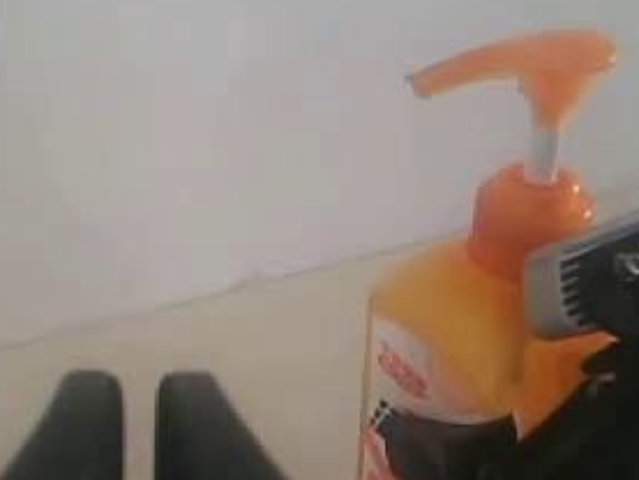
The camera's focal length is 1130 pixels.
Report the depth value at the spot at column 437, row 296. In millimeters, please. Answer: I'd say 376 millimeters.
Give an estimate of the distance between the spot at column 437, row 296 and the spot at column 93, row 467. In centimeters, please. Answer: approx 29.1 centimeters
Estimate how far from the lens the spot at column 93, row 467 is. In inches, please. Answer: 3.6 inches from the camera.
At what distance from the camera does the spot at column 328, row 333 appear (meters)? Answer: Somewhere near 0.696 meters.
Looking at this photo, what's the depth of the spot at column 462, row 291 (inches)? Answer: Around 14.6 inches.
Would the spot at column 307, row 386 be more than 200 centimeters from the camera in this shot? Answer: no
